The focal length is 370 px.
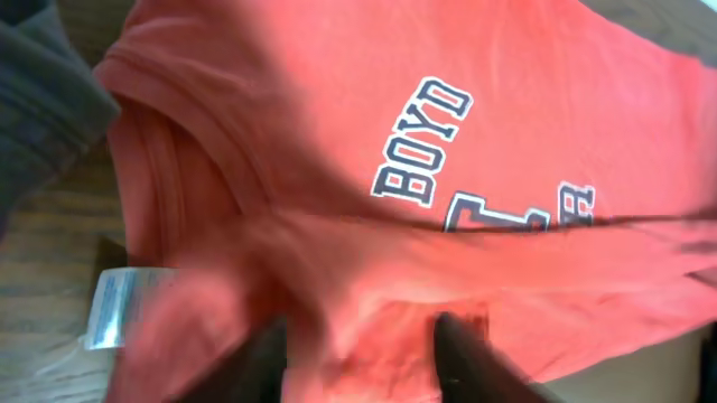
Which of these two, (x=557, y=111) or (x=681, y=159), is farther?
(x=681, y=159)

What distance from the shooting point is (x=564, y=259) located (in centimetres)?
29.3

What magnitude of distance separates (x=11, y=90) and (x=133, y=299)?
0.105 meters

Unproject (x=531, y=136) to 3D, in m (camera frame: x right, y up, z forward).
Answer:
(0.137, 0.054, 0.292)

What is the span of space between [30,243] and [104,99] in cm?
8.6

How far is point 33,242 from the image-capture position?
0.141 meters

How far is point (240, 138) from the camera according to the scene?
18.1 cm

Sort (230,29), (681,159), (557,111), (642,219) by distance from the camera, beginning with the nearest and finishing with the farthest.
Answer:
1. (230,29)
2. (557,111)
3. (642,219)
4. (681,159)

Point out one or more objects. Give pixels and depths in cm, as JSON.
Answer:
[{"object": "lettering", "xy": [416, 152], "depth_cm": 23.5}]

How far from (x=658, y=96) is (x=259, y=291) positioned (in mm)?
471

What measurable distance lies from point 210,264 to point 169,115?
7.1 centimetres

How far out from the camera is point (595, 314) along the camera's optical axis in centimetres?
31.2

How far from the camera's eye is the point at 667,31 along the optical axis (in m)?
0.421

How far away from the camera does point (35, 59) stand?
0.080 m

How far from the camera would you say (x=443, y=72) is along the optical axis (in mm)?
250

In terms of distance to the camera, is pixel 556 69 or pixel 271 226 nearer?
pixel 271 226

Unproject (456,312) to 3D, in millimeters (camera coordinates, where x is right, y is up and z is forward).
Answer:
(62, -72, 238)

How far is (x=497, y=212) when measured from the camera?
268 mm
